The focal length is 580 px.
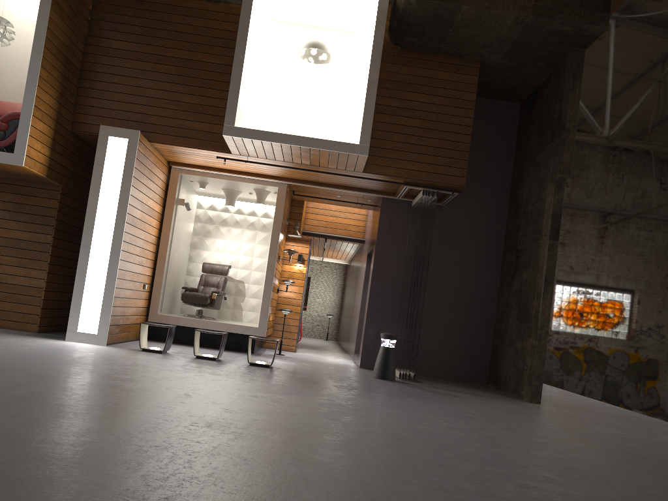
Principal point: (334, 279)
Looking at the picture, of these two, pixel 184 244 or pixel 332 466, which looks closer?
pixel 332 466

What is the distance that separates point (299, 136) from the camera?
787 cm

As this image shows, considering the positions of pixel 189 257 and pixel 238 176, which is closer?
pixel 238 176

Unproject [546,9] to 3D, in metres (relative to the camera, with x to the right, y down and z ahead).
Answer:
(2.80, -3.54, 7.59)

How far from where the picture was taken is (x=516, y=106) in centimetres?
1041

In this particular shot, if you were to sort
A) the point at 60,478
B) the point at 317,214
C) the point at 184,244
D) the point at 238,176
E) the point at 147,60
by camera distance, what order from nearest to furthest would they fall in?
1. the point at 60,478
2. the point at 147,60
3. the point at 238,176
4. the point at 184,244
5. the point at 317,214

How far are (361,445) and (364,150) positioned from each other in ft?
16.1

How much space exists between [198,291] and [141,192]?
9.35ft

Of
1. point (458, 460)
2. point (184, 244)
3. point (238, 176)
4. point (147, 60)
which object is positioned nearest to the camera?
point (458, 460)

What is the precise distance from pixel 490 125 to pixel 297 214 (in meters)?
4.07

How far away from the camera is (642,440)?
236 inches

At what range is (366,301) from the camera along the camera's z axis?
10.5 m

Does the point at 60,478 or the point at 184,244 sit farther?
the point at 184,244

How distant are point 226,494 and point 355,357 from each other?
874 centimetres

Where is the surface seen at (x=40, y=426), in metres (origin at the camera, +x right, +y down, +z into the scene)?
(-1.67, 0.84, 3.28)

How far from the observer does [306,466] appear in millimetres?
3220

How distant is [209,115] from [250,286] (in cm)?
385

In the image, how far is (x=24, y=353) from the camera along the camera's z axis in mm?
6217

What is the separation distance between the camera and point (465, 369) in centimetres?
1011

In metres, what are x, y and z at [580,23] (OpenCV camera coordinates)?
(3.24, -3.36, 7.60)

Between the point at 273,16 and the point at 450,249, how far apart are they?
16.3ft

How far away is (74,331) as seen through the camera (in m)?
8.05

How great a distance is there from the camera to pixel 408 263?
9598 millimetres
